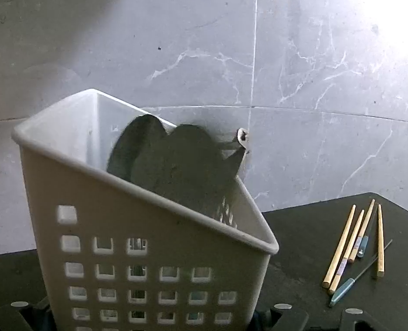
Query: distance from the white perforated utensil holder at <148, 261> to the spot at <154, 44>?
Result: About 25.0 cm.
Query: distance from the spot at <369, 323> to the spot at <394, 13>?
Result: About 56.1 cm.
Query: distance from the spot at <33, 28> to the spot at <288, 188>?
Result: About 35.8 cm.
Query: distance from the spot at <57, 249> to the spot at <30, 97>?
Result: About 21.7 cm.
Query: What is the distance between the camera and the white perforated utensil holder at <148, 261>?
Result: About 8.8 cm.
